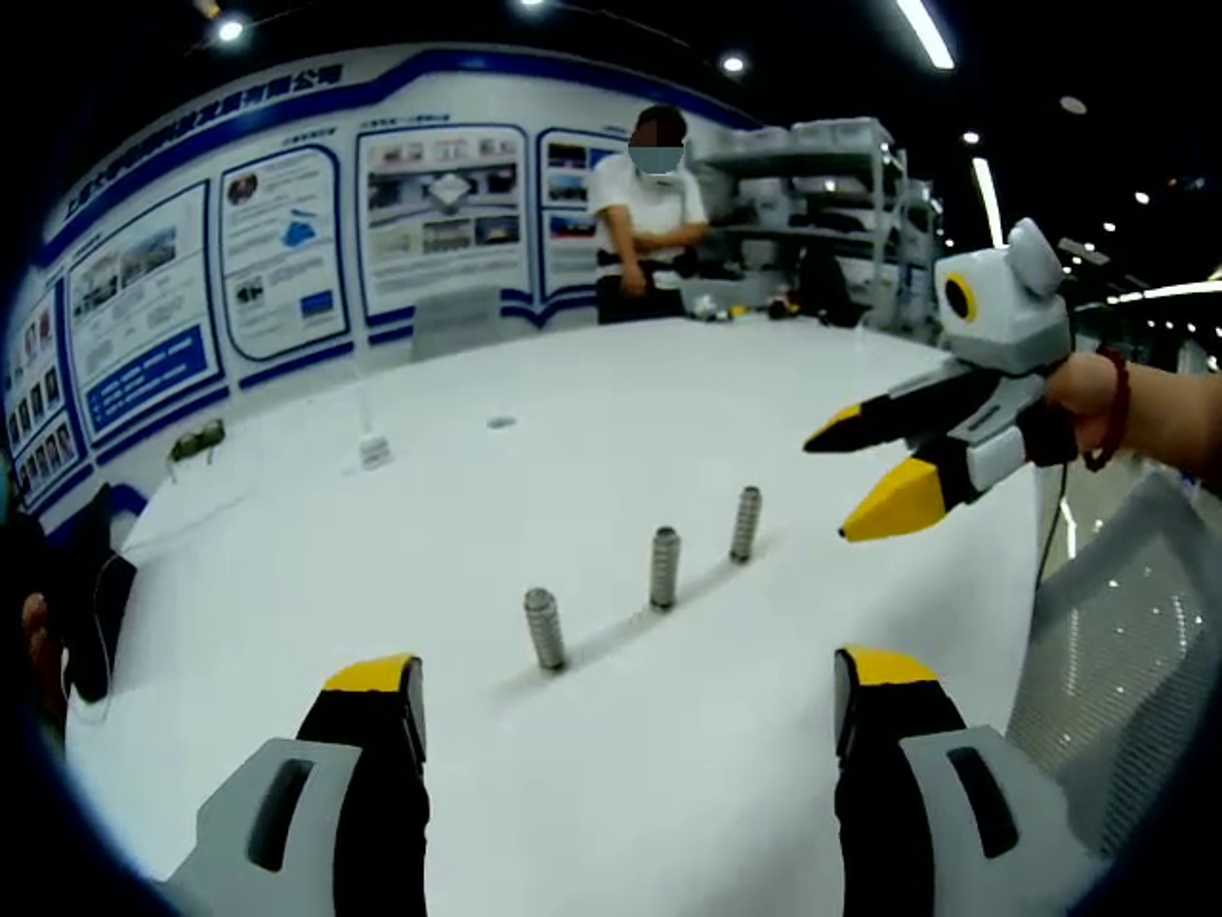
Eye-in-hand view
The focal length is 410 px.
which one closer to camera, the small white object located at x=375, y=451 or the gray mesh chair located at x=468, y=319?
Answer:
small white object
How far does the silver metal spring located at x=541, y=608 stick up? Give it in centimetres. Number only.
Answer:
6
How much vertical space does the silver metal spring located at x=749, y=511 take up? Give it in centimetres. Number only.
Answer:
5
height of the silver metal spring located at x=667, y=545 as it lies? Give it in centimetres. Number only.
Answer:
6
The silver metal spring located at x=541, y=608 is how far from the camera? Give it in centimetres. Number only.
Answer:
18
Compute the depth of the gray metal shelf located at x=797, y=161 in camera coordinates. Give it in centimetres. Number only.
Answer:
191
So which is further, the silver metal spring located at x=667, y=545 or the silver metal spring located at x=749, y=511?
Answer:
silver metal spring located at x=749, y=511
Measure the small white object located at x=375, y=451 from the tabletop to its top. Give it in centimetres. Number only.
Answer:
4
